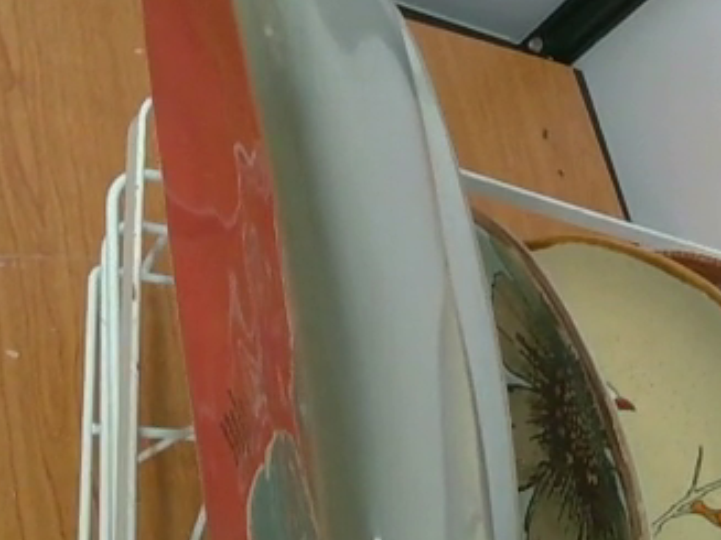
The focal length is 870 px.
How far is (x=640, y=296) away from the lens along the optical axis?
0.26 meters

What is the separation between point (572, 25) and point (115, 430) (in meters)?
0.53

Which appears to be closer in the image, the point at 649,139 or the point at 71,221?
the point at 71,221

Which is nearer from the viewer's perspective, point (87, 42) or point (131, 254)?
point (131, 254)

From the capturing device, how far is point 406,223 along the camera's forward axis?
71 mm

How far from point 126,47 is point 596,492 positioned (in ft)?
1.02

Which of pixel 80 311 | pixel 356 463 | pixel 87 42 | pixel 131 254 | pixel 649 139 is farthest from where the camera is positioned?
pixel 649 139

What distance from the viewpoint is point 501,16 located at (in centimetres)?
66.9

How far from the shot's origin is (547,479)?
0.20 m

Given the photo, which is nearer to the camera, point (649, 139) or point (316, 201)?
point (316, 201)

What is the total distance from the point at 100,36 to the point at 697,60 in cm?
39.5

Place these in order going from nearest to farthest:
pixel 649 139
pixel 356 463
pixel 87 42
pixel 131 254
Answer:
pixel 356 463 → pixel 131 254 → pixel 87 42 → pixel 649 139

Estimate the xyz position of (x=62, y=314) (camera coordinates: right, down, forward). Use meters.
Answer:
(-0.111, 0.017, 0.337)

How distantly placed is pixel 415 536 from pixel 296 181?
0.03 metres

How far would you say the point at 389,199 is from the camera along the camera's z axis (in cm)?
7.0

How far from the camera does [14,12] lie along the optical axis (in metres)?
0.39

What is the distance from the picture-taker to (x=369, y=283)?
0.223 ft

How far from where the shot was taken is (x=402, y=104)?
74 millimetres

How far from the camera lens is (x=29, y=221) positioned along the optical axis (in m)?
0.35

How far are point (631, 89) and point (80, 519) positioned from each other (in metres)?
0.50

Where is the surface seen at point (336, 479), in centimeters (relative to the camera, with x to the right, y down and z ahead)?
(-0.2, 1.6, 6.6)

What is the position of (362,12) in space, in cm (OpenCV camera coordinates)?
(0.0, -2.2, 7.4)

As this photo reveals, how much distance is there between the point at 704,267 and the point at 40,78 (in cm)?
27.7
